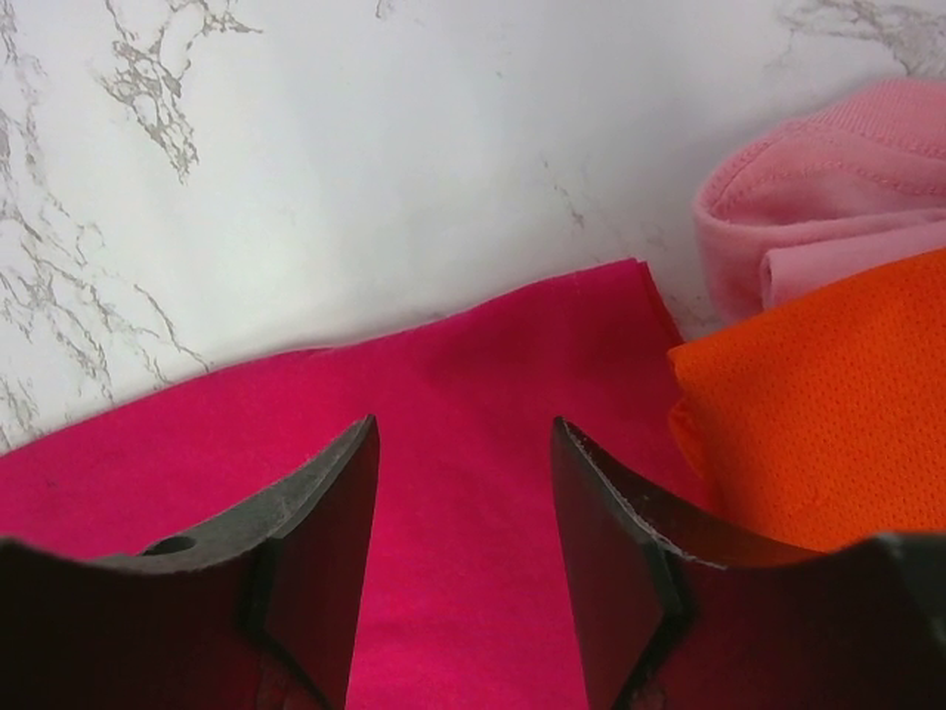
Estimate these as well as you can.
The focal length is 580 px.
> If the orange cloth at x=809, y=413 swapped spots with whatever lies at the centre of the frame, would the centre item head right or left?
right
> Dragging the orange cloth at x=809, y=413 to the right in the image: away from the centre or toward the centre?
away from the centre
